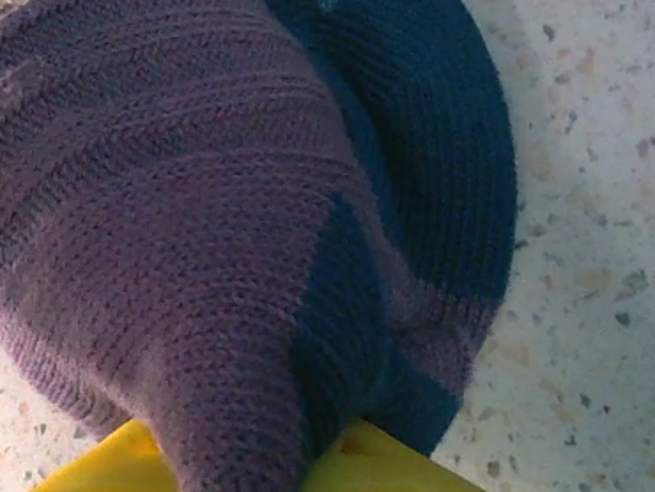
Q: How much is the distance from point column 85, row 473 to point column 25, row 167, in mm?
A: 40 millimetres
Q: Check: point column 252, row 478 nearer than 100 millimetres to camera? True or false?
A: true
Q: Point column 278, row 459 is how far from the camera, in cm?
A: 6.8 centimetres
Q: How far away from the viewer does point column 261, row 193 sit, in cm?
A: 8.3 centimetres
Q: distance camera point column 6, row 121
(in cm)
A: 8.9 centimetres
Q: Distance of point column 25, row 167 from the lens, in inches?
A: 3.4 inches
